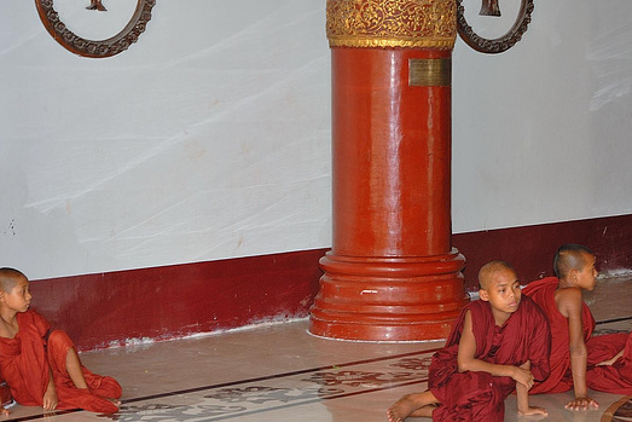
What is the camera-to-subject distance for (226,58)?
44.5 ft

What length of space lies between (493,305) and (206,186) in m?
3.53

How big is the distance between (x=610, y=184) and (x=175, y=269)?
5.19 m

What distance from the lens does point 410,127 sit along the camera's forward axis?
13425mm

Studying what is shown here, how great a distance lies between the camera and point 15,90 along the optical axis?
12044 millimetres

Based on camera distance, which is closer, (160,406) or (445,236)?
(160,406)

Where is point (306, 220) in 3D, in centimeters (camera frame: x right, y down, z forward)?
(-6, 6, 1443)

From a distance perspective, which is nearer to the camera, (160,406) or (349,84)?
(160,406)

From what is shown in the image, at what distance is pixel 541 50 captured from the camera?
54.3ft

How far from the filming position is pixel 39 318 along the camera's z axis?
1086 cm

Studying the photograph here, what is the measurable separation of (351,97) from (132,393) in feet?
9.85

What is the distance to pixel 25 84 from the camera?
39.8 feet

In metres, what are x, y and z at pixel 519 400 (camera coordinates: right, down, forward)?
(0.86, 0.80, 10.40)

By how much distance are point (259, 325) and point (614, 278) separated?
418 cm

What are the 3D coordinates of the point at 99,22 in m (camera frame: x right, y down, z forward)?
(-1.11, -0.96, 12.56)

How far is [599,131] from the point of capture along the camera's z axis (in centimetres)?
1741

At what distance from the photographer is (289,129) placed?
558 inches

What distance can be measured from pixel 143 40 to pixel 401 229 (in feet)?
5.94

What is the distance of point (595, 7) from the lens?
1713 cm

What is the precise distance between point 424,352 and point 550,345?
224 cm
